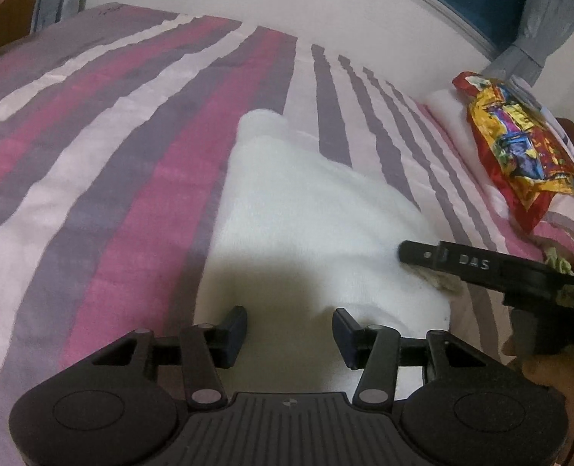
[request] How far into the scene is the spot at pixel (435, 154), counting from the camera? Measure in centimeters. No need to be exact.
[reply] approx. 59 centimeters
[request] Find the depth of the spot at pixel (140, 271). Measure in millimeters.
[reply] approx. 165 millimeters
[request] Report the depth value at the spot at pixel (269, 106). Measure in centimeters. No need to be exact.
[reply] approx. 39 centimeters
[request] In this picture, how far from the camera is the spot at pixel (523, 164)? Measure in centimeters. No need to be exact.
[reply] approx. 48 centimeters
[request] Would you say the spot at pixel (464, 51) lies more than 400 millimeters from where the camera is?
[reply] yes
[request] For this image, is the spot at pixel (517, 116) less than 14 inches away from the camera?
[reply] no
